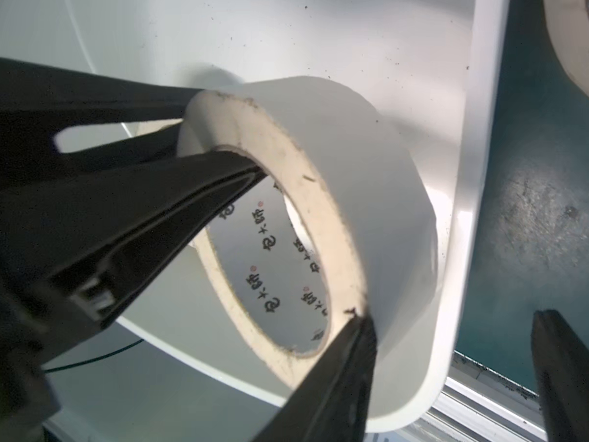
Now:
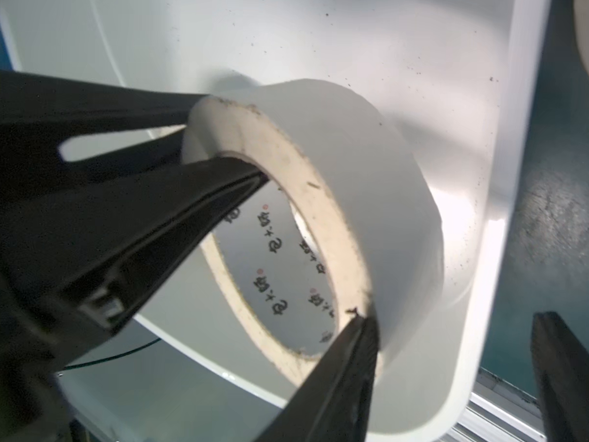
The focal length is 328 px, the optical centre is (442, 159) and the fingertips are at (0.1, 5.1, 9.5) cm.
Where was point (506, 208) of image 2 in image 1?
[475, 192]
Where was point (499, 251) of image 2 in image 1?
[469, 235]
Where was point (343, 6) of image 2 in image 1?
[325, 2]
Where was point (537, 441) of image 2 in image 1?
[523, 428]
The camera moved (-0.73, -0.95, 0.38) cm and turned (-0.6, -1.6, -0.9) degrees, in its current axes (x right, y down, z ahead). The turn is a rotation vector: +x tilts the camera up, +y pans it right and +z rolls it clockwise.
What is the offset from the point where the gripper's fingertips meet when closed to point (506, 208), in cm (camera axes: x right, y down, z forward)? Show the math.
In image 1: (475, 192)
Lens distortion: small, but non-square pixels can throw off triangulation
Depth ≈ 12.0 cm
Right of the camera ≈ 2.3 cm
Down from the camera ≈ 1.6 cm
Offset = (right, down, depth) − fingertips = (2.3, 1.6, 12.0) − (0.1, 5.1, 9.5) = (2.2, -3.5, 2.5) cm
If I closed now, would that point be between the fingertips? no
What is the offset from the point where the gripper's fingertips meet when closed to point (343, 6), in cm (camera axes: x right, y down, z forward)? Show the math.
In image 1: (325, 2)
Lens distortion: small
Without the rotation = (325, 2) rotated by (0.6, 1.6, 0.9) degrees = (337, -2)
Shift in y = -2 − 6 = -8 px, too small to triangulate
Depth ≈ 21.9 cm
Right of the camera ≈ -6.7 cm
Down from the camera ≈ -9.5 cm
Offset = (right, down, depth) − fingertips = (-6.7, -9.5, 21.9) − (0.1, 5.1, 9.5) = (-6.8, -14.6, 12.4) cm
If I closed now, would that point be between the fingertips? no
